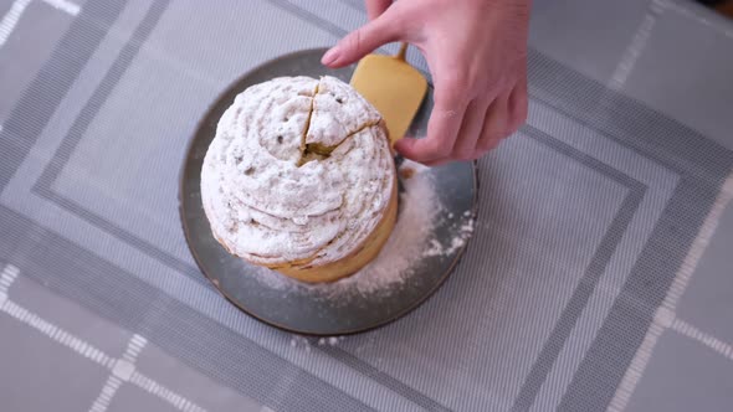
### How much distance separates the camera from the cake at pixel x=301, y=178? Answer in a sentence.
The cake at pixel x=301, y=178 appears at a camera distance of 64.5 centimetres.

### Measure how far the gray ceramic plate at pixel x=306, y=300 and the cake at pixel x=301, y=178 are from each other. Answer in a sentence.
The straight-line distance between the gray ceramic plate at pixel x=306, y=300 and the cake at pixel x=301, y=178 is 14.1 centimetres.

### I'm trying to tell which is farther from the camera, point x=22, y=42 or point x=236, y=217. Answer in a sentence.
Between point x=22, y=42 and point x=236, y=217, the greater distance from the camera belongs to point x=22, y=42.

### How far does the gray ceramic plate at pixel x=306, y=300 lie from the point of view of this shot? Answer in a sentence.
The photo places the gray ceramic plate at pixel x=306, y=300 at a depth of 75.4 centimetres.

### Please report the distance between the lens and point x=579, y=272. Tell me briefly.
Point x=579, y=272 has a depth from the camera of 79.0 centimetres.

